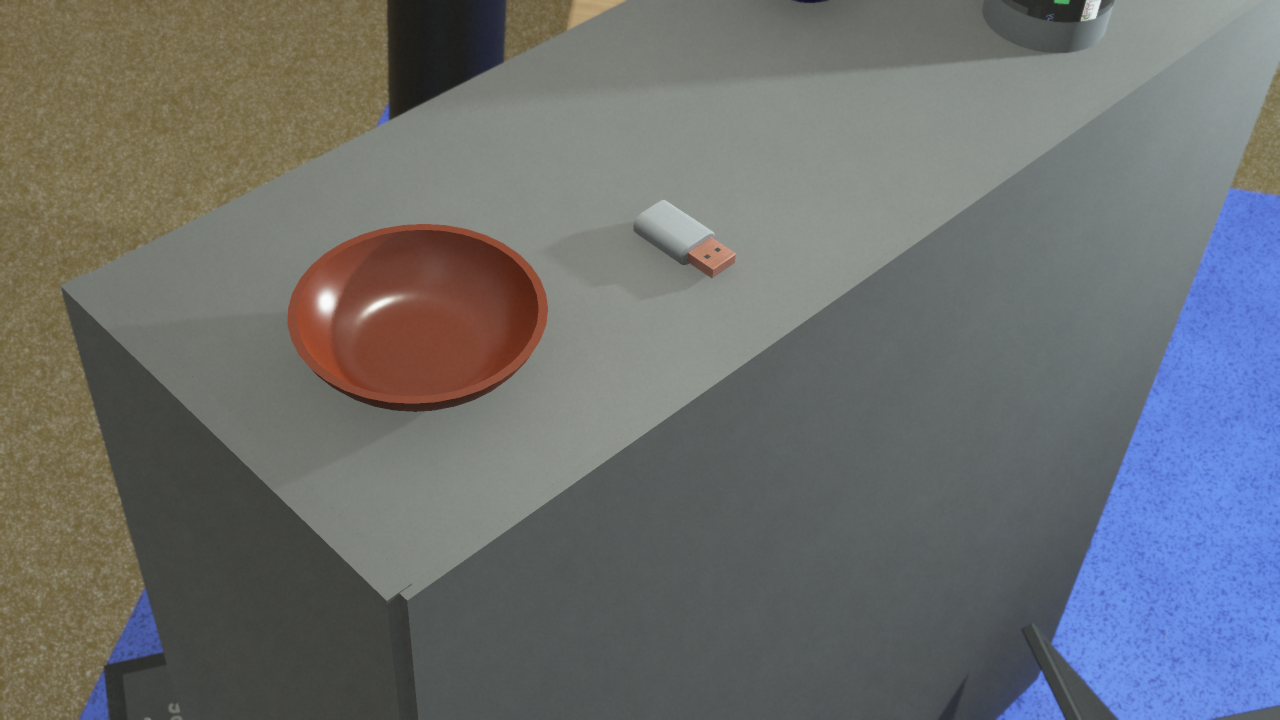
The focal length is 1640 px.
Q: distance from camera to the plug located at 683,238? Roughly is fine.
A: 0.57 m.
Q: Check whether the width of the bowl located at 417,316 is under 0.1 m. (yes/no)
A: Yes.
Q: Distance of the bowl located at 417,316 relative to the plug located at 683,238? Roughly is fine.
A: 0.10 m.
